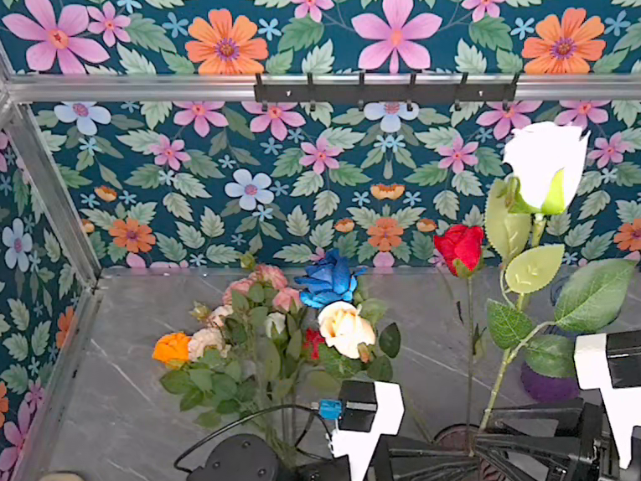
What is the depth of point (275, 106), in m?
0.988
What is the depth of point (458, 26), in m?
0.885
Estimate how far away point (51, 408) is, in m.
1.070
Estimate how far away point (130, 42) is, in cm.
89.9
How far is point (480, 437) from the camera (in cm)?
47.3
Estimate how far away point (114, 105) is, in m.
0.979
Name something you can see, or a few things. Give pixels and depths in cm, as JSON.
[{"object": "orange yellow artificial rose", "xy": [173, 349], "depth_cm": 105.0}, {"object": "blue artificial flower", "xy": [333, 280], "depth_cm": 61.1}, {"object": "black hook rail", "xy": [452, 90], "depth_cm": 93.8}]
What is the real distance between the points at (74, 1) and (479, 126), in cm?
63.2
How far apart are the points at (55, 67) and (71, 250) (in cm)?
36.5
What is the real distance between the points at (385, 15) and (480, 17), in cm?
13.6
